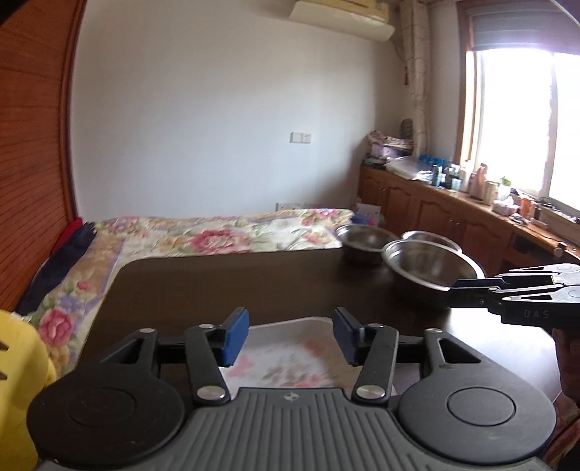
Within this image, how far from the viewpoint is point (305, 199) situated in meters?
2.312

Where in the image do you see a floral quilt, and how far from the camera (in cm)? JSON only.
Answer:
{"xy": [218, 236], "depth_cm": 121.8}

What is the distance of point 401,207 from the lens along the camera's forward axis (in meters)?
1.879

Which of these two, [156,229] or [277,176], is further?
[277,176]

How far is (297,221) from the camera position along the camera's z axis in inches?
56.54

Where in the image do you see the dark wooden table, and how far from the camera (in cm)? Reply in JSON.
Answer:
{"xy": [254, 279], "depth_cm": 42.6}

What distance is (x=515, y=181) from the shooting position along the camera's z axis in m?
1.351

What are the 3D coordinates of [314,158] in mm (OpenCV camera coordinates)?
(172, -794, 2178)

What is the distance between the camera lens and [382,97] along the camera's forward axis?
2.081 m

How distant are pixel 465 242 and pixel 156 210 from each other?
7.221 feet

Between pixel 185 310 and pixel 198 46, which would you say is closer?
pixel 185 310

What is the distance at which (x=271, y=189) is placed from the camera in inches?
86.18

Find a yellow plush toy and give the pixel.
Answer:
[18,380]

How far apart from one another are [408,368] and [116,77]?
7.743 feet

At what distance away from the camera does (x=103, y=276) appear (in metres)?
0.751

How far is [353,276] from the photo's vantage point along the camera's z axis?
0.456 metres

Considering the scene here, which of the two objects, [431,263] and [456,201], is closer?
[431,263]

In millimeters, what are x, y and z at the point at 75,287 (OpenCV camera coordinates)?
(-669, 103, 630)

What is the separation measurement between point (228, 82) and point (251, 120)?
0.368 meters

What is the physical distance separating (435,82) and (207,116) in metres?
1.871
